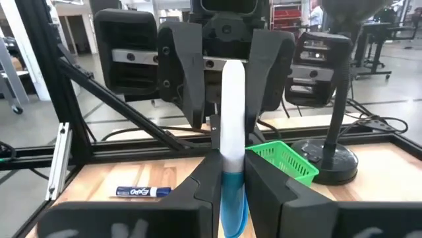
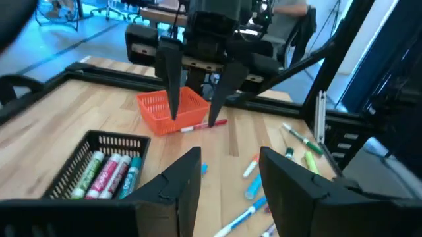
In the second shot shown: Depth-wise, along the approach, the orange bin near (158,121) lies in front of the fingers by 0.321 m.
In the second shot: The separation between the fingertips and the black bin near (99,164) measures 0.341 m.
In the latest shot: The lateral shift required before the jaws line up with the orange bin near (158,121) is 0.123 m left.
